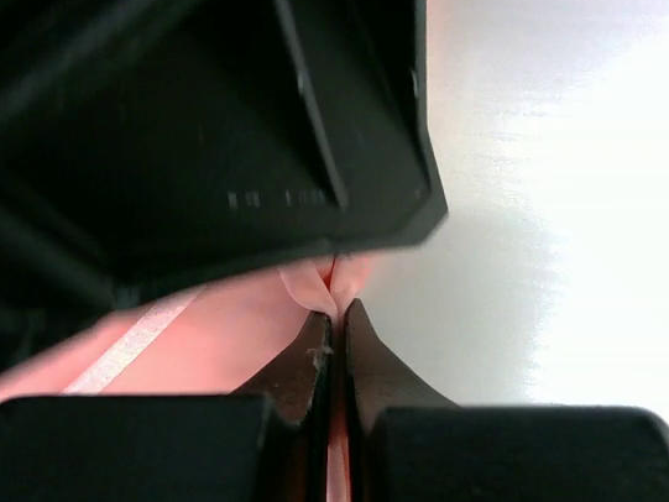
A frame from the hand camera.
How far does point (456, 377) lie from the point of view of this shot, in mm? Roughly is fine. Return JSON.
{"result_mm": 142}

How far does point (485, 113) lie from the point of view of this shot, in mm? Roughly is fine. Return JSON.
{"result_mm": 134}

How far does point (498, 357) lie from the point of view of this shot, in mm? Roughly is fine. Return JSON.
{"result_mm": 137}

